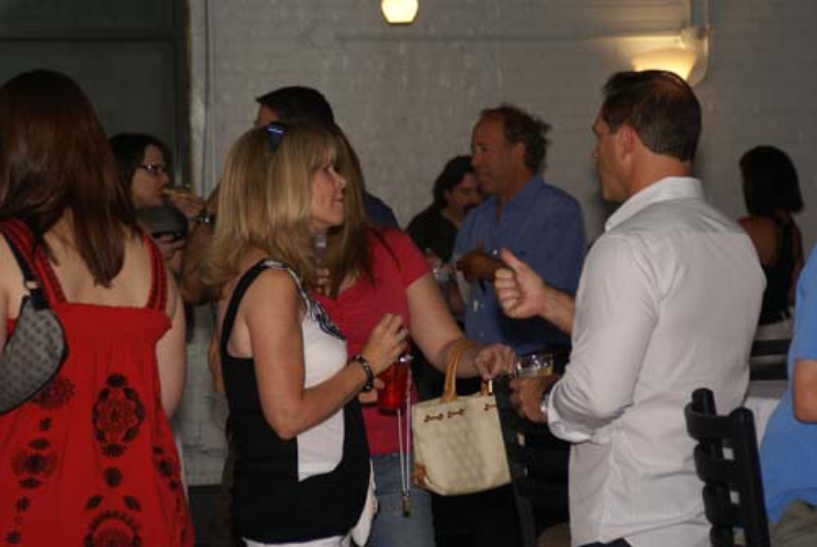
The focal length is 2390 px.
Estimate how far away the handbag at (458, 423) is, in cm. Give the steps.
Edge pixels: (454, 346), (481, 492)
Physical span: about 33.1 cm
Span in pixels = sqrt((481 - 454)^2 + (492 - 346)^2) = 148 px
Distance from the camera = focal length * physical span / span in pixels = 2390 * 33.1 / 148 = 534.5 cm
